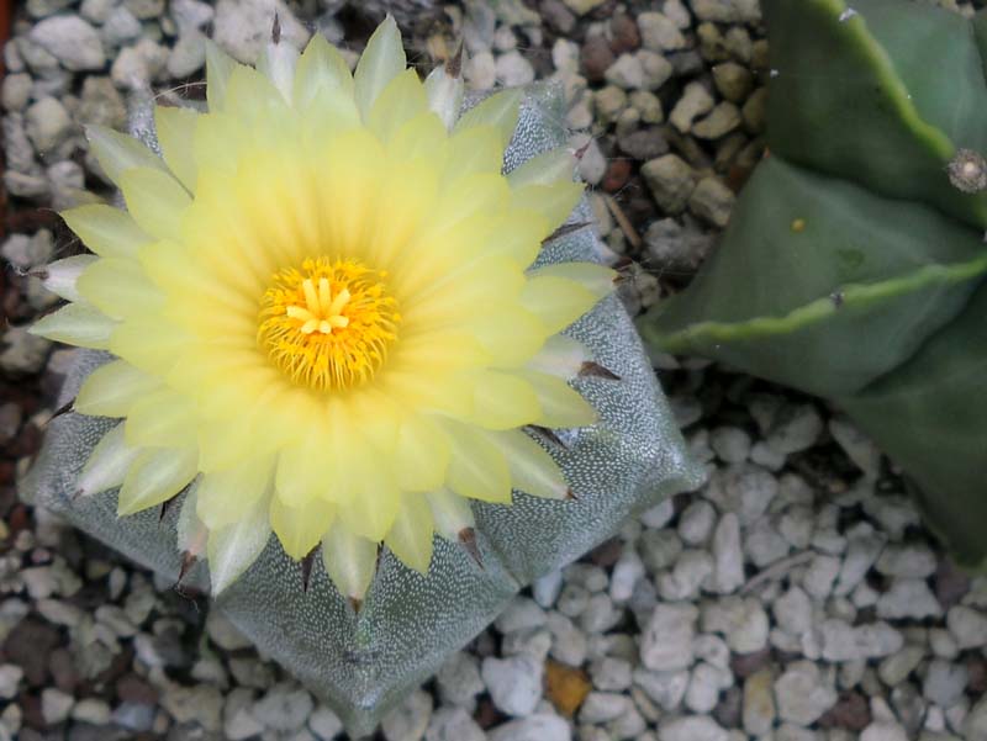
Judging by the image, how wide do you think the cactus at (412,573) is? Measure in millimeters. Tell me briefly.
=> 93 mm
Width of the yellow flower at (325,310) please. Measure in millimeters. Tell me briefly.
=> I'd say 69 mm.
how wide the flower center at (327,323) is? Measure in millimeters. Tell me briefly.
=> Somewhere near 17 mm.
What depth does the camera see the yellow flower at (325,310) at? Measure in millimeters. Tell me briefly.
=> Maybe 212 mm.
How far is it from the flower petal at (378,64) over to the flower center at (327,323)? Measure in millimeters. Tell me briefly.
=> It's about 32 mm.
